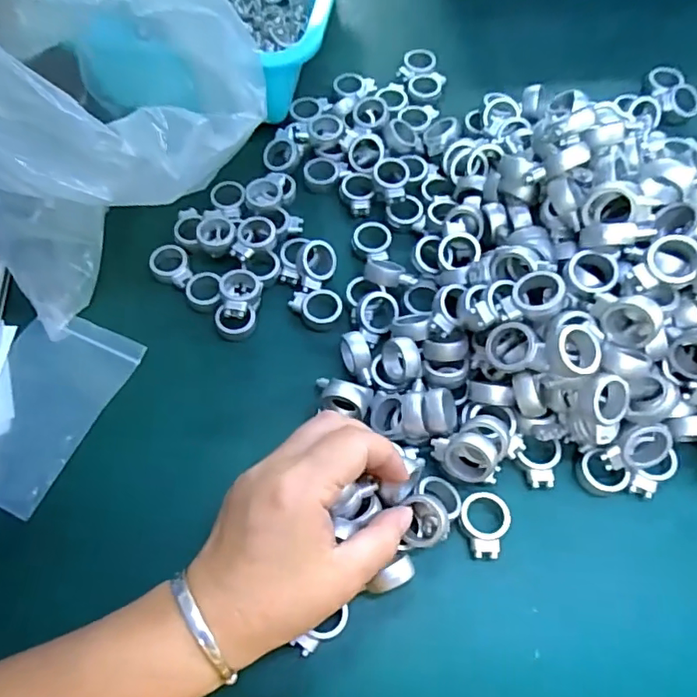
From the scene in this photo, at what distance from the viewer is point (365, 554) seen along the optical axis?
0.800ft

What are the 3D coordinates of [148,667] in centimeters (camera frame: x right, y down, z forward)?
(-8.1, 12.9, 20.6)

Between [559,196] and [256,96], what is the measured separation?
0.186 m

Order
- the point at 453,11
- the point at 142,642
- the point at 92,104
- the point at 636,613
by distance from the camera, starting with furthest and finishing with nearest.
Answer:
the point at 453,11
the point at 92,104
the point at 636,613
the point at 142,642

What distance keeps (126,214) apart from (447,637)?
1.052ft

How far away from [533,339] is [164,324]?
0.733 feet

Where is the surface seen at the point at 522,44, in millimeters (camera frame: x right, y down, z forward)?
(140, -247, 506)

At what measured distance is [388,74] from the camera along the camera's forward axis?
481 millimetres

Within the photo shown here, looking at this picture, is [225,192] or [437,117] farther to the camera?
[437,117]

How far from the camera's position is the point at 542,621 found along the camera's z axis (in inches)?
11.03

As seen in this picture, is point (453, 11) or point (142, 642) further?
point (453, 11)

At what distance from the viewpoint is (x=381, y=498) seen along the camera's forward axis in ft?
0.926

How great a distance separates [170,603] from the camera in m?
0.223

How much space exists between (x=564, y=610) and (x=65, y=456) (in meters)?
0.288

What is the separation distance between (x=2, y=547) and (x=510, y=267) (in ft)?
1.081

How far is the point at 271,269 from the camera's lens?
370 mm

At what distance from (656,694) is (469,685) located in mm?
90

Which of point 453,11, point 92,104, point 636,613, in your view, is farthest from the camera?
point 453,11

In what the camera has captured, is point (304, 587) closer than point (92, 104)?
Yes

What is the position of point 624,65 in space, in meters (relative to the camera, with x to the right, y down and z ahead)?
(0.218, -0.224, 0.498)

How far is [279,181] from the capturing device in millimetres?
400

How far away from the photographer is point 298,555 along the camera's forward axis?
224mm

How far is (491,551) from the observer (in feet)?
0.951
